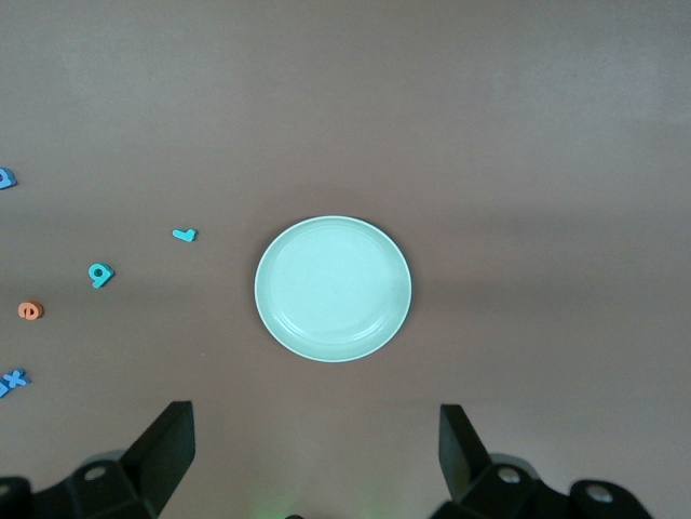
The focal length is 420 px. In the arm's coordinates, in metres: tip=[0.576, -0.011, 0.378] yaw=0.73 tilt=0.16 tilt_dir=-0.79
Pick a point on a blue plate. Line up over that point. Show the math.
Blue plate: at (332, 281)
Going straight down, the gripper lands at: (333, 228)
Error right in the image ≈ -0.004 m
Error up in the image ≈ -0.072 m
Image right, in the arm's axes = (cos(yaw), sin(yaw)) = (cos(0.73), sin(0.73)) = (0.745, 0.667)
Image up, in the arm's axes = (-sin(yaw), cos(yaw)) = (-0.667, 0.745)
Move = error right × image right + error up × image up = -0.004 × (0.745, 0.667) + (-0.072) × (-0.667, 0.745) = (0.045, -0.056) m
Target = tip + move = (0.576, -0.011) + (0.045, -0.056) = (0.621, -0.067) m
Distance to move = √(0.045² + (-0.056)²) = 0.072 m
Lined up before moving (within 0.02 m)? 0.072 ≥ 0.02, so no
